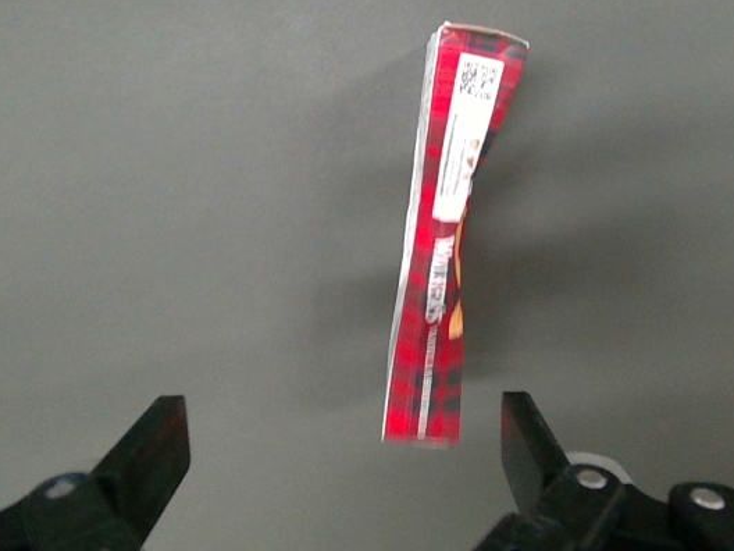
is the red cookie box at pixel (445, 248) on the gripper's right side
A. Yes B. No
A

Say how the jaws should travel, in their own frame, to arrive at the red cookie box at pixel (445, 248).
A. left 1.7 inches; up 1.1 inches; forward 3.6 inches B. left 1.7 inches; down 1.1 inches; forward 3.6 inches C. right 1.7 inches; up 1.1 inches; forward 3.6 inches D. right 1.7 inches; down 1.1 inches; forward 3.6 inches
C

